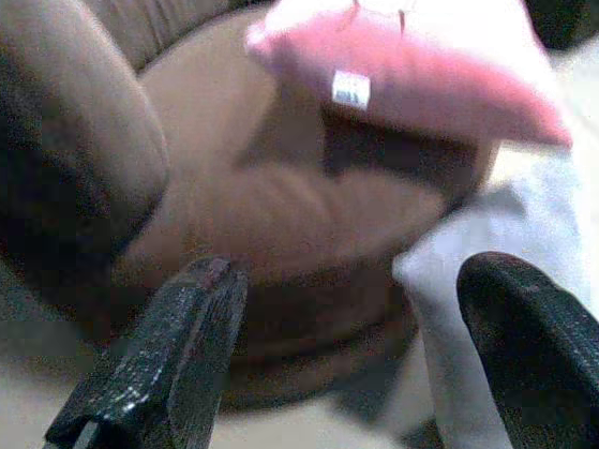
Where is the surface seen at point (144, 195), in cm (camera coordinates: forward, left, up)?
(42.9, 15.0, 2.8)

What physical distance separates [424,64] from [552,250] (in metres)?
0.24

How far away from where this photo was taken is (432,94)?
37.9 cm

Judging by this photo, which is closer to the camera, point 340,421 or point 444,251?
point 444,251

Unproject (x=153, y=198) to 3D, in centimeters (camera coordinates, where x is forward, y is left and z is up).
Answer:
(44.4, 14.6, 2.5)

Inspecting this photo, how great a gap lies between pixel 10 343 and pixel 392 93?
0.84 meters

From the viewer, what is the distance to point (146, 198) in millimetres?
434

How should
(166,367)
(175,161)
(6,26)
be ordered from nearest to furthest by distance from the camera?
1. (166,367)
2. (6,26)
3. (175,161)

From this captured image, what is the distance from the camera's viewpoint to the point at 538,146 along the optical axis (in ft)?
1.30

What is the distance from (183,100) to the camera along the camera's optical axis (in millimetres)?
565

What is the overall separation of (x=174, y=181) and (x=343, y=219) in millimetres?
182

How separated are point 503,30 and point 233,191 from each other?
0.964 feet

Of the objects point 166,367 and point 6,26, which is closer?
point 166,367

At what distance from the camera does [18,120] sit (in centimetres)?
32.2

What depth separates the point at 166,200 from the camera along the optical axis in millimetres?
451

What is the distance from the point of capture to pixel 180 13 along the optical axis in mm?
723

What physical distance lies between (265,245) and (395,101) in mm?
182

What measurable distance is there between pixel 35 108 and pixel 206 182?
0.553 ft

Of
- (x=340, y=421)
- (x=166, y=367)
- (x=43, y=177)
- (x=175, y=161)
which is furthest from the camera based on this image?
(x=340, y=421)

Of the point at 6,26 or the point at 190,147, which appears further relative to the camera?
the point at 190,147

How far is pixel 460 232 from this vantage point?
1.424 ft

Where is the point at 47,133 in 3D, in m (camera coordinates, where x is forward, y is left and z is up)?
(0.332, 0.187, 0.068)

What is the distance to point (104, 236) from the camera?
1.425ft
